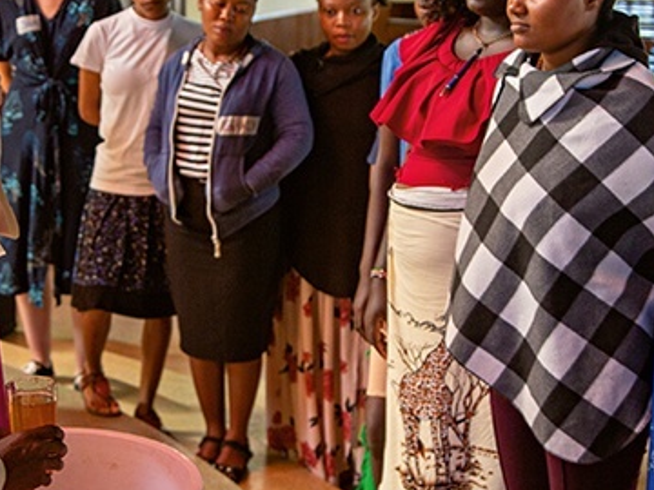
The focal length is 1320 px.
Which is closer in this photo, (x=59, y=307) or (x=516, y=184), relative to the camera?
(x=516, y=184)

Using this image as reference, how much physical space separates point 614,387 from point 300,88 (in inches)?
65.0

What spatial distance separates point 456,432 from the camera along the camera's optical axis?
8.87 ft

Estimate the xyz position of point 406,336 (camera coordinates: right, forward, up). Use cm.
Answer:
(16, 277, -19)

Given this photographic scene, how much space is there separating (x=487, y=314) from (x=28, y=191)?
2.26 m

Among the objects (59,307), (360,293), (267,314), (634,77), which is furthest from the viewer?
(59,307)

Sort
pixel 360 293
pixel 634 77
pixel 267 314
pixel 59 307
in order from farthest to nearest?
pixel 59 307 > pixel 267 314 > pixel 360 293 > pixel 634 77

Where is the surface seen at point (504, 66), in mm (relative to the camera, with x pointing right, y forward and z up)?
(328, 2465, 332)

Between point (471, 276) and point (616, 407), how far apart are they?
0.35 meters

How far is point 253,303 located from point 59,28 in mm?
1129

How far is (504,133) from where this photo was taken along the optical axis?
94.6 inches

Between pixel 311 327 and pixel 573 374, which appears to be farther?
pixel 311 327

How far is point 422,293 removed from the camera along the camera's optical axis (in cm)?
271

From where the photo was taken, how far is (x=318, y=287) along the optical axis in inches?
151

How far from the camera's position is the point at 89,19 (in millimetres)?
4146

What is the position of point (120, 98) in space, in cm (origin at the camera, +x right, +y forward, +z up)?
(-63, 399, 44)

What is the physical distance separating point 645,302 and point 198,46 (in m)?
1.86

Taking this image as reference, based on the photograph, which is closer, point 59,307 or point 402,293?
point 402,293

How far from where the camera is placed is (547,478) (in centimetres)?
241

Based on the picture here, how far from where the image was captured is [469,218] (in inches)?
96.9

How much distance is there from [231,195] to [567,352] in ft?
5.05

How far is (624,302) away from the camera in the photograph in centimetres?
227

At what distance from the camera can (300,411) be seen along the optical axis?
4051mm
